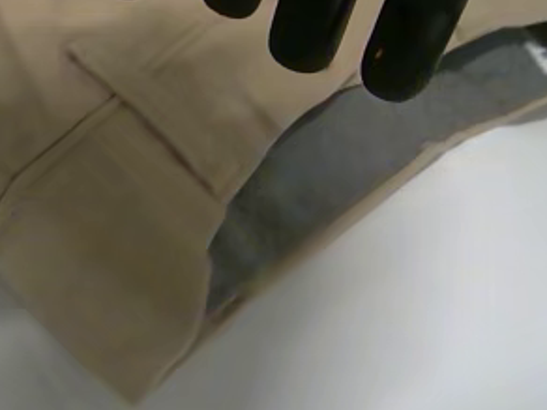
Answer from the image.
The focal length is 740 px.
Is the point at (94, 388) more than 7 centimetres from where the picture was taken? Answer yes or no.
yes

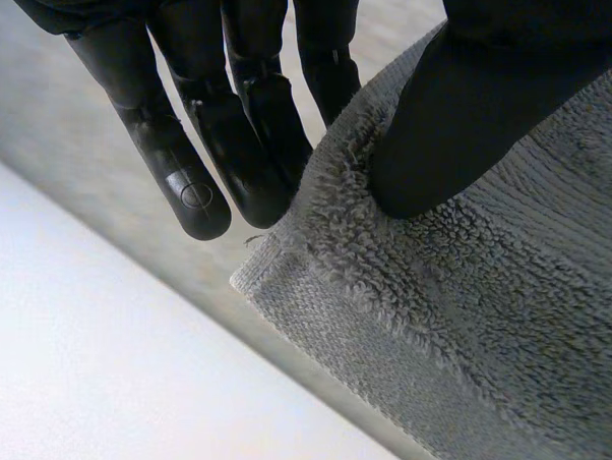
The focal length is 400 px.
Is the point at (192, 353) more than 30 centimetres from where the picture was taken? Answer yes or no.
yes

